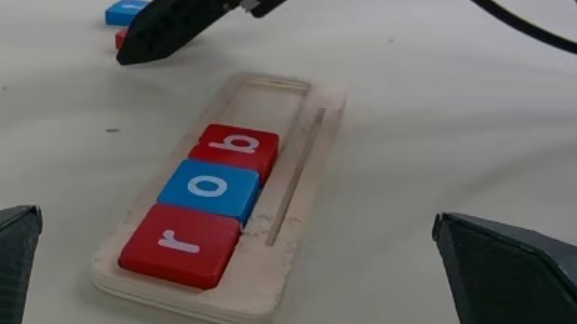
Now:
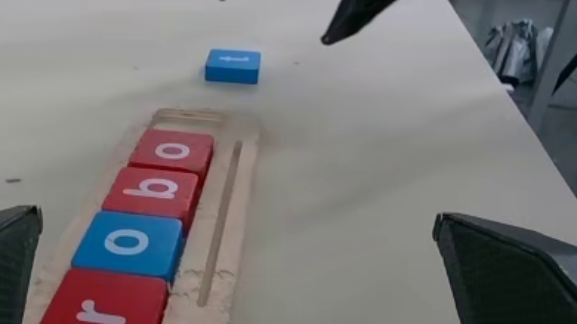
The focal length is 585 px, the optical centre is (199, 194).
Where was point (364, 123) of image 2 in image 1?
[451, 99]
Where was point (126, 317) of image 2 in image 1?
[200, 246]
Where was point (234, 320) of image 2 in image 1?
[299, 262]
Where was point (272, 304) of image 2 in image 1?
[336, 251]
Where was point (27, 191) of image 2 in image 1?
[123, 139]
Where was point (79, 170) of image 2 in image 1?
[171, 125]
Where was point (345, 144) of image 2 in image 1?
[429, 117]
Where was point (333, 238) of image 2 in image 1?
[403, 200]
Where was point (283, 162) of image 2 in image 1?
[364, 129]
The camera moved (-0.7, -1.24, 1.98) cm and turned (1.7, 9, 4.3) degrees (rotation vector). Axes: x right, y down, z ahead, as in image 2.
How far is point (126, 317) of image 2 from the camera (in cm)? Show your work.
Same point in image 1: (200, 246)
Lens distortion: small
Without the rotation = (200, 246) rotated by (-1.7, -9, -4.3) degrees = (112, 268)
Parallax in y = 268 - 317 = -49 px
Pixels from centre = 268 - 194 = 74 px
Depth = (focal length × move down - pixels from centre × move ahead) / parallax = (585 × (-1.24) - 74 × 1.98) / (-49) = (-725.4 - 146.52) / (-49) = -871.92 / (-49) = 17.8 cm
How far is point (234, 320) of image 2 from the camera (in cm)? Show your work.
Same point in image 1: (299, 262)
Lens distortion: small
Without the rotation = (299, 262) rotated by (-1.7, -9, -4.3) degrees = (212, 274)
Parallax in y = 274 - 320 = -46 px
Pixels from centre = 274 - 194 = 80 px
Depth = (focal length × move down - pixels from centre × move ahead) / parallax = (585 × (-1.24) - 80 × 1.98) / (-46) = (-725.4 - 158.4) / (-46) = -883.8 / (-46) = 19.2 cm
